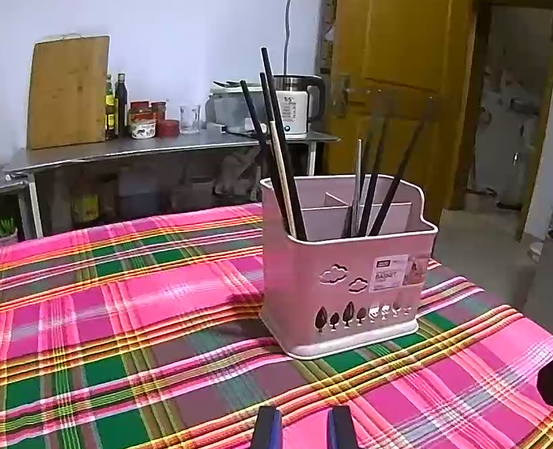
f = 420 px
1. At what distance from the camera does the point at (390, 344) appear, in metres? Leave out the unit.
0.379
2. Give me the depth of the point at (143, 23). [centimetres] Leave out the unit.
154.6
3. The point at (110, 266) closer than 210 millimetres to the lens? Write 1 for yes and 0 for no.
0
